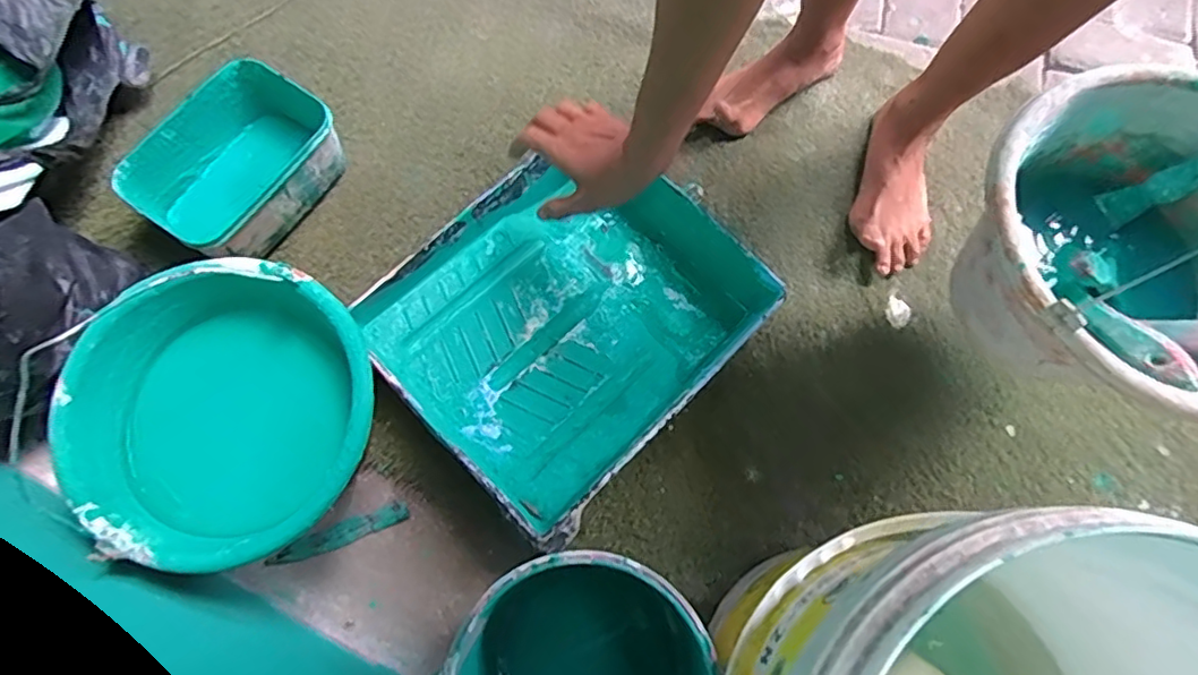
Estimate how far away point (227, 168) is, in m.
0.640
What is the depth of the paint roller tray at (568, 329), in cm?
66.3
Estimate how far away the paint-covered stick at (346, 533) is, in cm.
63.0
